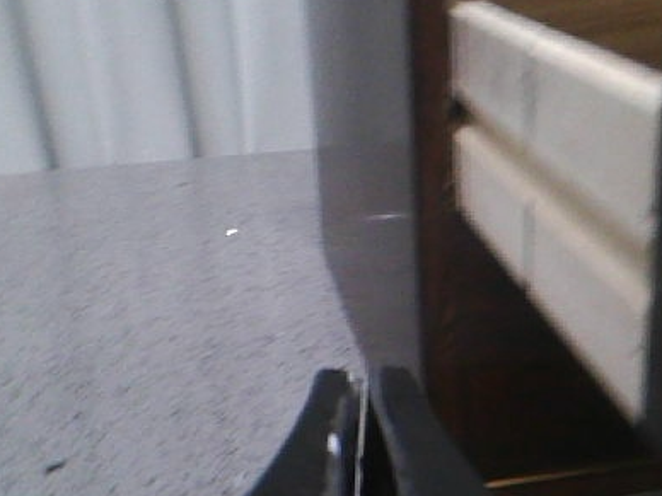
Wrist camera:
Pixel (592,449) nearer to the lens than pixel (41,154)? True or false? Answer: True
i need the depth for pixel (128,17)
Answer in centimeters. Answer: ~69.6 cm
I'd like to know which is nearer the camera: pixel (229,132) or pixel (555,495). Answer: Pixel (555,495)
